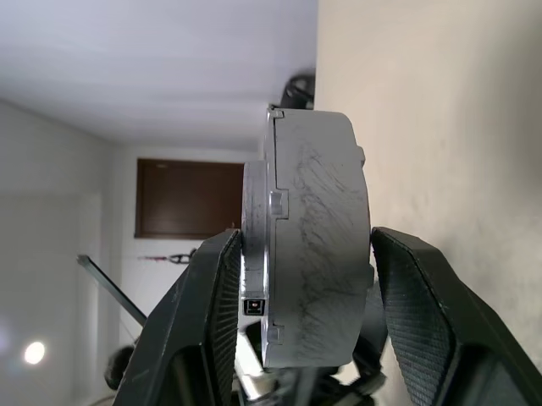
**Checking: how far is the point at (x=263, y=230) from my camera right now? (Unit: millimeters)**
100 millimetres

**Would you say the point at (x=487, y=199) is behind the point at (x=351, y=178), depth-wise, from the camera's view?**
yes

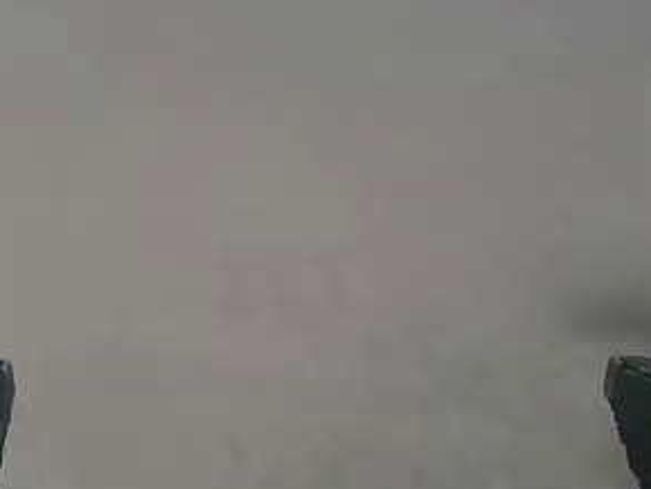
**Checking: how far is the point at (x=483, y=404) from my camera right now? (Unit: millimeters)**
247 millimetres

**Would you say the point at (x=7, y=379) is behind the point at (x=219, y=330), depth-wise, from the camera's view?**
no

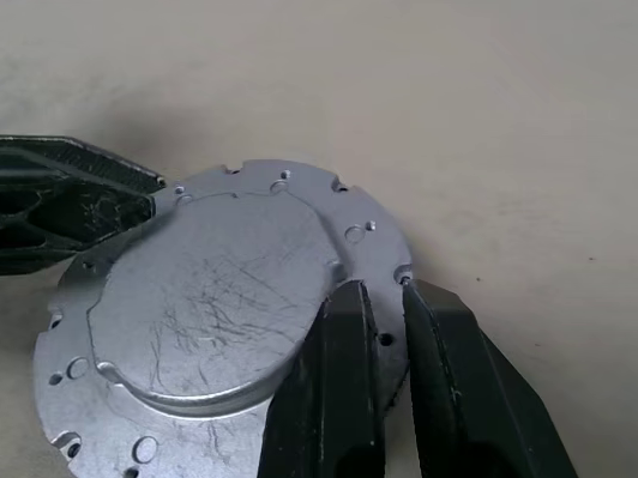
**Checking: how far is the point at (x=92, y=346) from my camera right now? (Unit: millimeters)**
106 millimetres

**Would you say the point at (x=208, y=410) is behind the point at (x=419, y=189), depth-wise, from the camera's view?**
no

